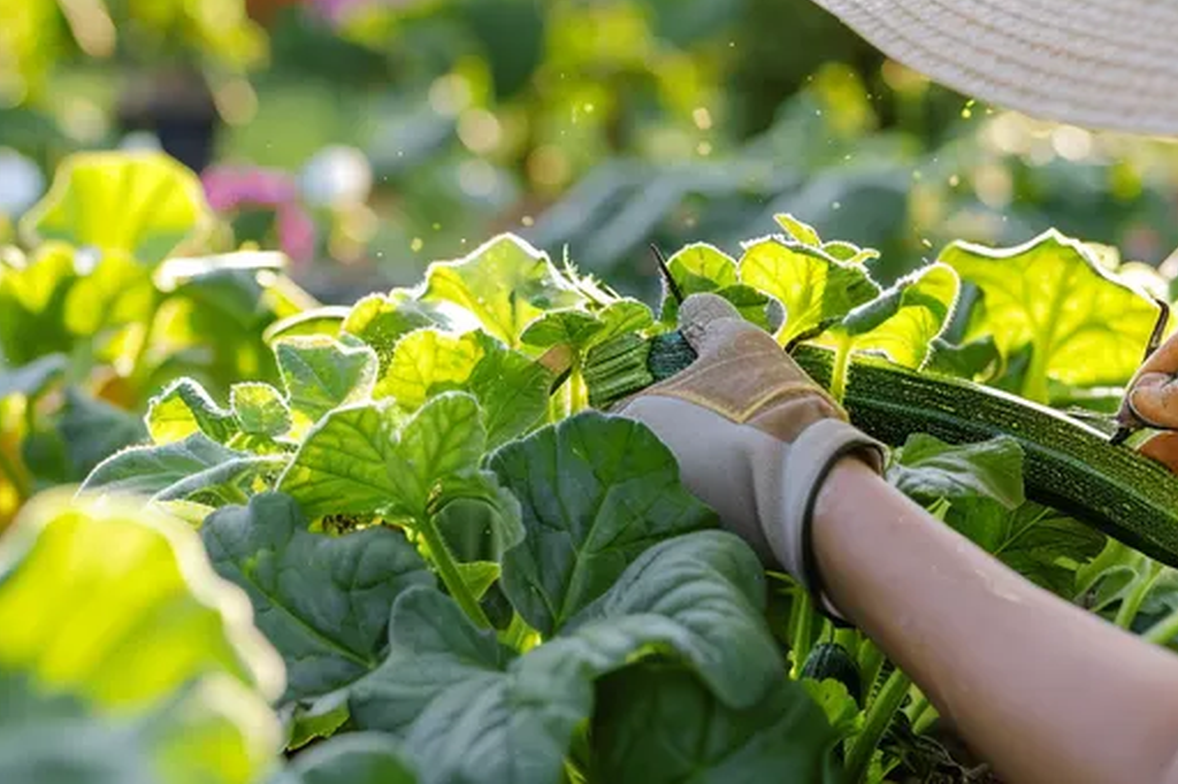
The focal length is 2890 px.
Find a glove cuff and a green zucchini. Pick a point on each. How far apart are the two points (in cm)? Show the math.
Glove cuff: at (806, 497), depth ≈ 133.3 cm
Green zucchini: at (1045, 458), depth ≈ 149.1 cm
Offset across the image ≈ 14.3 cm
Depth offset = 149.1 − 133.3 = 15.8 cm
Total distance = √(offset across the image² + depth offset²) = √(14.3² + 15.8²) = 21.3 cm
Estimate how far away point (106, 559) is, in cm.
105.0
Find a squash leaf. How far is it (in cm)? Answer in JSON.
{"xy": [63, 642], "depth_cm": 104.7}
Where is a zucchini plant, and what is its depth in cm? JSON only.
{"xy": [580, 513], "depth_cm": 137.1}
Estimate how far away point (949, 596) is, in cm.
129.3
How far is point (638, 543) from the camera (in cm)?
137.4
